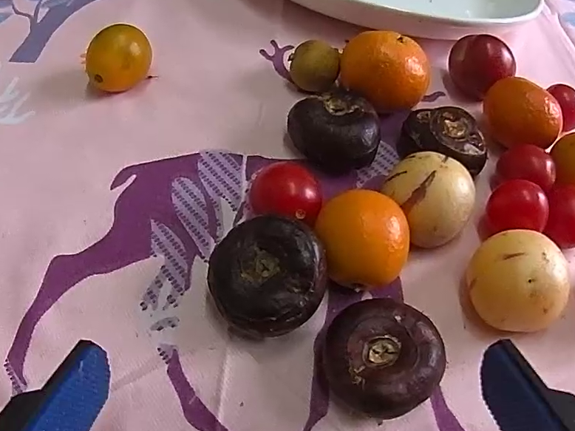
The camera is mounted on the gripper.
Q1. Would the dark brown fruit at pixel (x=383, y=351) have a bigger row number than the small orange at pixel (x=363, y=231) in an image array where row 0 is the top?
A) yes
B) no
A1. A

Q2. If you read the image row by row starting at the top edge, which of the small orange at pixel (x=363, y=231) or the dark brown fruit at pixel (x=383, y=351) comes up first?
A) the small orange
B) the dark brown fruit
A2. A

